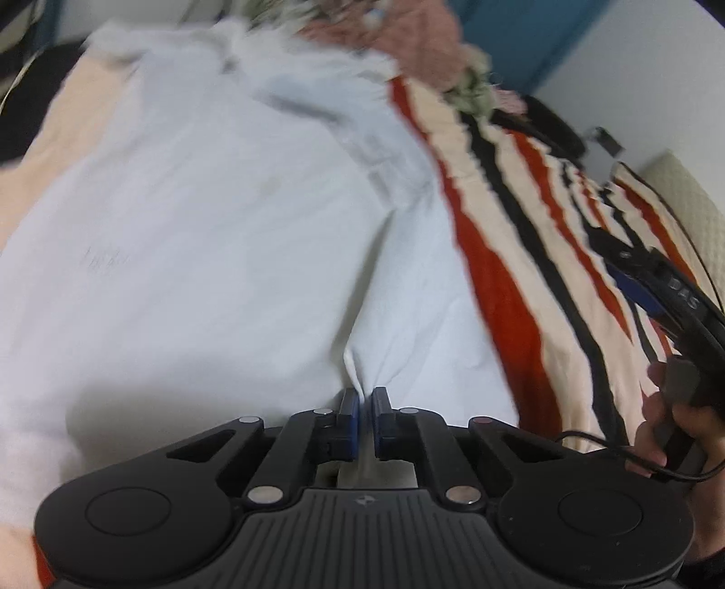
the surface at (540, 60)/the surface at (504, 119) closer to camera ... the surface at (504, 119)
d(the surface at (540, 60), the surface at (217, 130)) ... 219.7 cm
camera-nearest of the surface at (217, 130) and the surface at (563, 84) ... the surface at (217, 130)
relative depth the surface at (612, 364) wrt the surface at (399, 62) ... -48.7 cm
